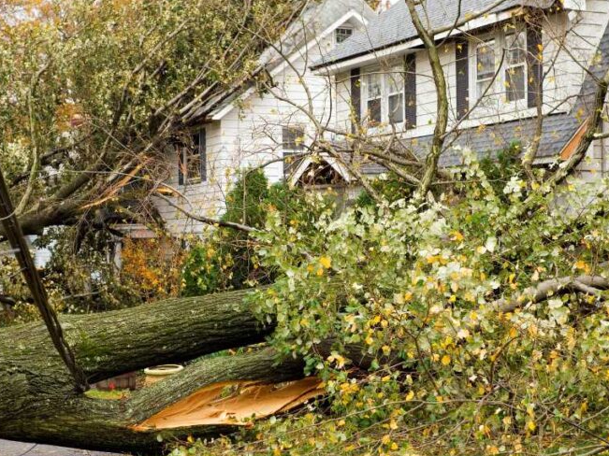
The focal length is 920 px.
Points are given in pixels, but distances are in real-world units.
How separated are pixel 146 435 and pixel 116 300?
26.4 feet

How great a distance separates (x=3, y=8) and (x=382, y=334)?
2130 cm

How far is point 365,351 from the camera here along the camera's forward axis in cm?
761

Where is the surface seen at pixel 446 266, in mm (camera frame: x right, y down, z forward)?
(833, 228, 5404)

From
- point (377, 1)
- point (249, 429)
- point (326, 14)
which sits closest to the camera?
point (249, 429)

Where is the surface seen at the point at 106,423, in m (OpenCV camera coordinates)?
(-1.68, 1.66, 7.71)

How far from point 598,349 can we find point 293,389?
3.79 meters

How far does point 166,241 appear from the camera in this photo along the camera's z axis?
16.2m

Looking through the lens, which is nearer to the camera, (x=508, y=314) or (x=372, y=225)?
(x=508, y=314)

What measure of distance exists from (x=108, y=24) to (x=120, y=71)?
812mm

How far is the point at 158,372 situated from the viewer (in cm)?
1429

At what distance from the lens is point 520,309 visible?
609 centimetres

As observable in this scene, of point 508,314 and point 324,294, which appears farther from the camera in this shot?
point 324,294

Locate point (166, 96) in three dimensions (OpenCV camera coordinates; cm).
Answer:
(-252, -241, 1670)

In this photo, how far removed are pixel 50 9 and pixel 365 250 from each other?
20.9 meters

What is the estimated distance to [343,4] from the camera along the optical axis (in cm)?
2269

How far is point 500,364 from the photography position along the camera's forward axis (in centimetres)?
644

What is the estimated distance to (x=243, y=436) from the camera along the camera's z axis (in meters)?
8.04

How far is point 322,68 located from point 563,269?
11666mm

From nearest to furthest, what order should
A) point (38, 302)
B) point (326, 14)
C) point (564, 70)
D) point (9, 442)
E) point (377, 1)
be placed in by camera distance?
1. point (38, 302)
2. point (9, 442)
3. point (564, 70)
4. point (326, 14)
5. point (377, 1)

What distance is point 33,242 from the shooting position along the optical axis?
22.1 meters

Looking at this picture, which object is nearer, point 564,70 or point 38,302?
point 38,302

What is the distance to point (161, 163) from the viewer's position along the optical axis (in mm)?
15117
